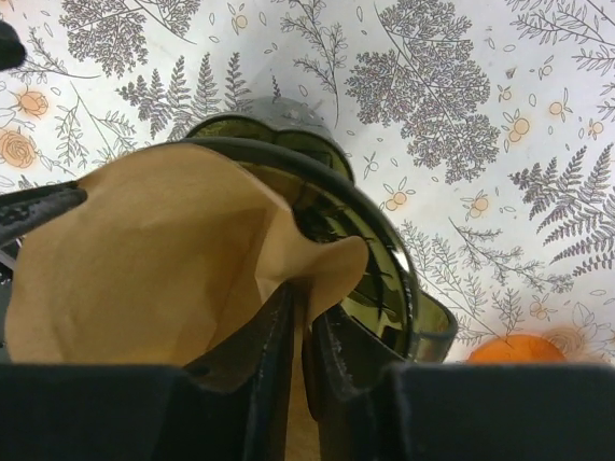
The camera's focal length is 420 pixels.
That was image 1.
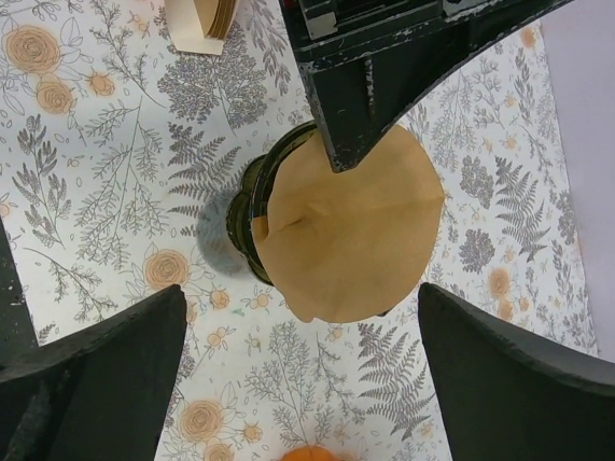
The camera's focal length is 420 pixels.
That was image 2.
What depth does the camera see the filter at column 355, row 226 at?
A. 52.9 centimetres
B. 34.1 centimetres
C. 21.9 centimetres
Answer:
C. 21.9 centimetres
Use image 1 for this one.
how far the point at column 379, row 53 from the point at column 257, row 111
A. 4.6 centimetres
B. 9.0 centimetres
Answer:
B. 9.0 centimetres
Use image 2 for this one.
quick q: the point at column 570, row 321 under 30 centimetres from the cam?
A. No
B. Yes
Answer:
A. No
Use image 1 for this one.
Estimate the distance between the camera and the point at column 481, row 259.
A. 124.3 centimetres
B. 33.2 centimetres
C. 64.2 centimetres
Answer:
B. 33.2 centimetres
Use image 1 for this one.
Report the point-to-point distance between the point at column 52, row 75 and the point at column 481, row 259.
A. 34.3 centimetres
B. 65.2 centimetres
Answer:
A. 34.3 centimetres
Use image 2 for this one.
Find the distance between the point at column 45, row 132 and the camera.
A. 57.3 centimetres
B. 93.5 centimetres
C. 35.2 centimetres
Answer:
C. 35.2 centimetres
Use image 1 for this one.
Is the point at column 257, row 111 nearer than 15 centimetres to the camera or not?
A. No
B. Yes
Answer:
A. No
